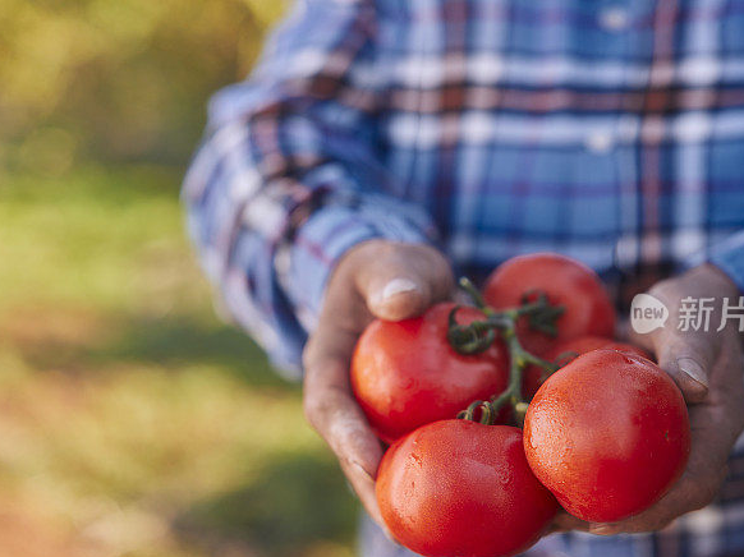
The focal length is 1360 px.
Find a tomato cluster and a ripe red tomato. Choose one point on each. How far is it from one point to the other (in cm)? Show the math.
Tomato cluster: at (488, 385), depth ≈ 59.5 cm
Ripe red tomato: at (462, 492), depth ≈ 55.5 cm
Offset across the image ≈ 4.4 cm
Depth offset = 59.5 − 55.5 = 4.0 cm
Distance = √(offset across the image² + depth offset²) = √(4.4² + 4.0²) = 5.9 cm
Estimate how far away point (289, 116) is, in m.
0.730
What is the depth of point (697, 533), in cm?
70.8
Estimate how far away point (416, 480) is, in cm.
55.8
